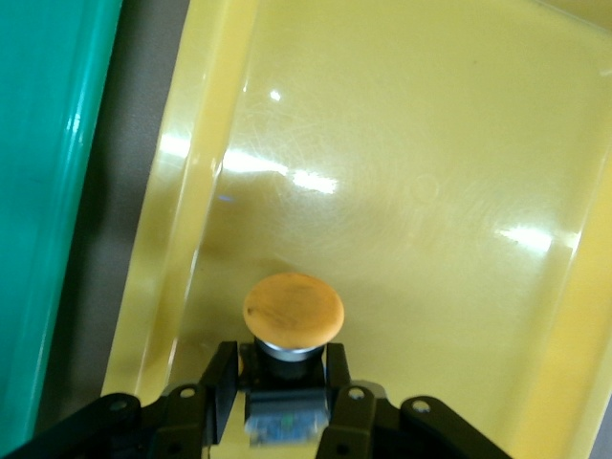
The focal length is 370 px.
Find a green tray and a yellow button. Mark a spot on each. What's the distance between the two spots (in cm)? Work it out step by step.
Green tray: at (55, 47), depth: about 15.8 cm
Yellow button: at (294, 311), depth: about 14.4 cm
Gap across the image: about 15.1 cm
Depth gap = 15.8 - 14.4 = 1.4 cm
Total distance = sqrt(gap across the image^2 + depth gap^2) = sqrt(15.1^2 + 1.4^2) = 15.2 cm
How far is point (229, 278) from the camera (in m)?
0.185
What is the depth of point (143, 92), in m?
0.167
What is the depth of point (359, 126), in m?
0.189
